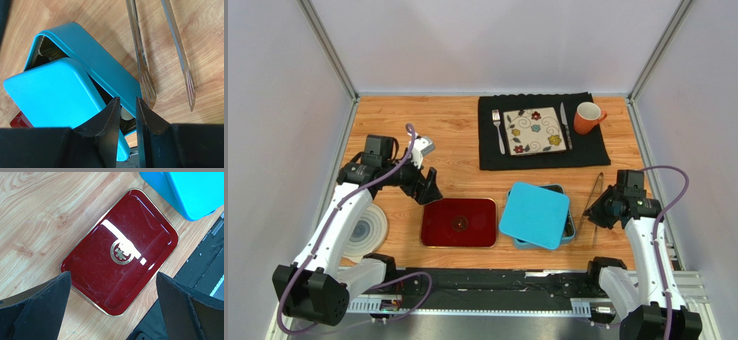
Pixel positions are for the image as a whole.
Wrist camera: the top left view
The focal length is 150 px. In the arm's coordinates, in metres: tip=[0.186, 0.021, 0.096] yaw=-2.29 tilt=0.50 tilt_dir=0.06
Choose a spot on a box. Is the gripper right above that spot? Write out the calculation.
Box: at (95, 63)
Going straight down, the gripper lands at: (148, 66)
Offset right in the image ≈ -0.060 m
Offset up in the image ≈ 0.011 m
Image right, in the arm's axes = (cos(yaw), sin(yaw)) = (cos(-2.29), sin(-2.29)) = (-0.659, -0.752)
Image up, in the arm's axes = (-sin(yaw), cos(yaw)) = (0.752, -0.659)
Move = offset right * image right + offset up * image up = -0.060 * (-0.659, -0.752) + 0.011 * (0.752, -0.659) = (0.048, 0.038) m
Goal = tip + move = (0.186, 0.021) + (0.048, 0.038) = (0.234, 0.059) m
Length of the move = sqrt(0.048^2 + 0.038^2) = 0.061 m
Lined up (within 0.02 m)? 0.061 >= 0.02, so no
